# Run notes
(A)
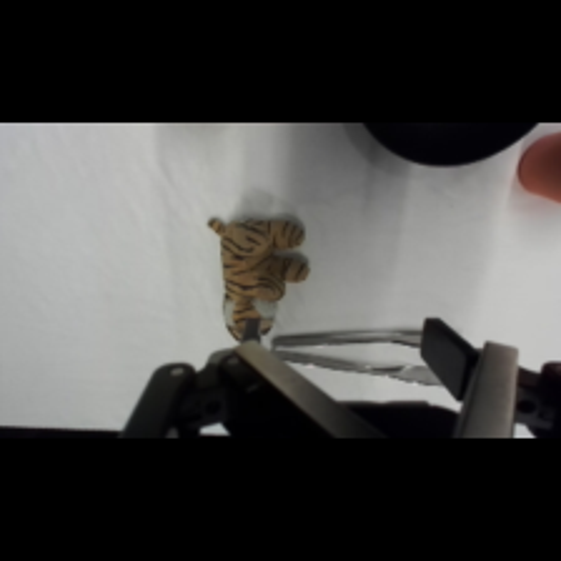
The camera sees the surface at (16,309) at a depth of 40.0 centimetres.
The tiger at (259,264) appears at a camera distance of 31.2 centimetres.
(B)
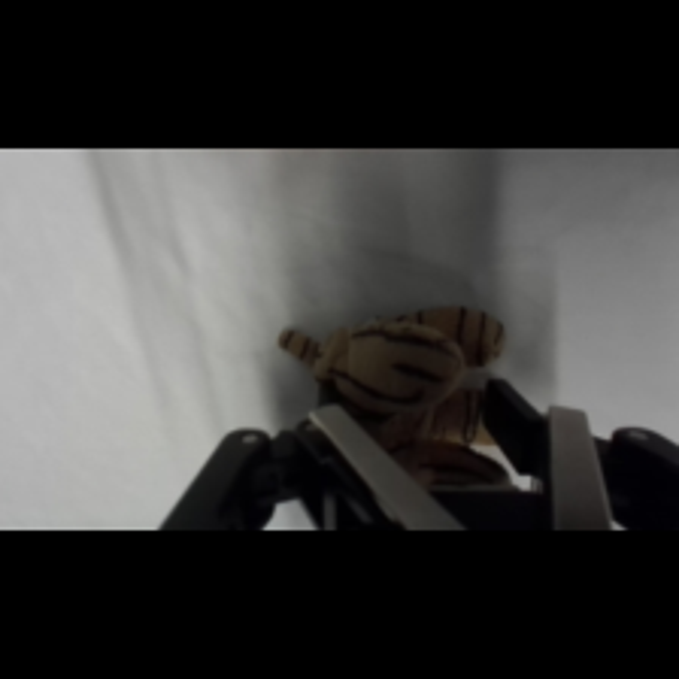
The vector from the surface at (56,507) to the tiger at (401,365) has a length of 23.6 centimetres.
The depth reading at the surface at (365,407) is 13.0 centimetres.
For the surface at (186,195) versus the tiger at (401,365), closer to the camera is the tiger at (401,365).
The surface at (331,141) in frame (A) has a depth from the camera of 31.2 centimetres.
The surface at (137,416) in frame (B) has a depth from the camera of 20.4 centimetres.
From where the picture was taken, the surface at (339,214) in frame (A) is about 33.8 centimetres away.
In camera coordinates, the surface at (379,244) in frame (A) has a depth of 34.7 centimetres.
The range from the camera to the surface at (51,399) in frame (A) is 45.1 centimetres.
